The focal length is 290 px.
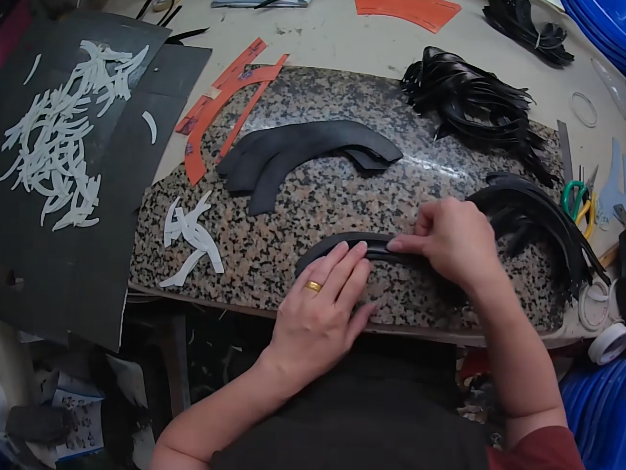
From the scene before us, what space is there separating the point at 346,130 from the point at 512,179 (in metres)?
0.234

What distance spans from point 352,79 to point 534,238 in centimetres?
35.3

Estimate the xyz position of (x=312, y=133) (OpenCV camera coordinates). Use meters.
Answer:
(-0.005, -0.129, 0.360)

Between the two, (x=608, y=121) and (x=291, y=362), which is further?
(x=608, y=121)

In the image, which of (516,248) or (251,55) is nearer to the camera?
(516,248)

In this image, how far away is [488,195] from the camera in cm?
32.7

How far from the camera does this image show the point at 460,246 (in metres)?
0.250

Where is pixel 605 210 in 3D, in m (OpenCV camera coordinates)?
(0.527, -0.055, 0.335)

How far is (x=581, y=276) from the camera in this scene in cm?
29.5

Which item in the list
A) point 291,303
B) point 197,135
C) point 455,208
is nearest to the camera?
point 455,208

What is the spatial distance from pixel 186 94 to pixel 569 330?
738 mm

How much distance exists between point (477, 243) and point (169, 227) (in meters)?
0.374

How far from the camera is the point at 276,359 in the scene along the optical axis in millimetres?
289

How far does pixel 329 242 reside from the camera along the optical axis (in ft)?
1.140

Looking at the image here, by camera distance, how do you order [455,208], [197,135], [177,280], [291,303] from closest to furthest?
[455,208], [291,303], [177,280], [197,135]

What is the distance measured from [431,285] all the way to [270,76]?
0.374 metres

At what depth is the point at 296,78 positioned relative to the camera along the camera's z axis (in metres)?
0.391

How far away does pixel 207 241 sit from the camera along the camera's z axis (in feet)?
1.175

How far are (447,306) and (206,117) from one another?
425 mm

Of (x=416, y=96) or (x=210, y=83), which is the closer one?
(x=416, y=96)

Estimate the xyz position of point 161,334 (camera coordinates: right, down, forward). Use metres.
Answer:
(-0.495, 0.297, 0.801)

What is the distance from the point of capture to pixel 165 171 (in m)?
0.397

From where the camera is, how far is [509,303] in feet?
0.758
